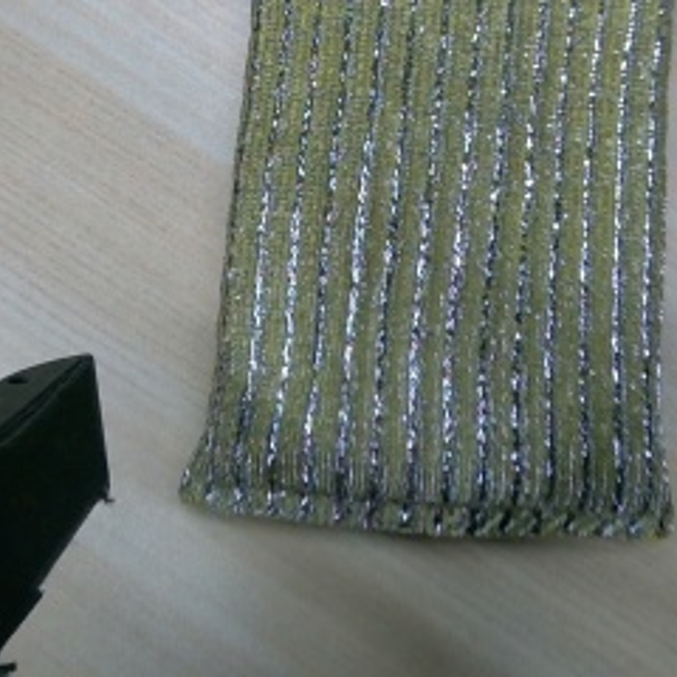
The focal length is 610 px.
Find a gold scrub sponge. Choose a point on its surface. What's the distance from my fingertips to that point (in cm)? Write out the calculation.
Where the fingertips would meet: at (393, 385), depth ≈ 11.2 cm
Gold scrub sponge: at (447, 266), depth ≈ 12.9 cm
Forward = object depth − fingertip depth = 12.9 − 11.2 = 1.7 cm
Right of the fingertips ≈ 1.3 cm
Down from the fingertips ≈ -2.4 cm
Distance = √(forward² + right² + down²) = √(1.7² + 1.3² + (-2.4)²) = 3.2 cm
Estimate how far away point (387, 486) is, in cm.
12.2
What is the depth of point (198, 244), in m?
0.132
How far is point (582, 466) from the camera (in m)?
0.123
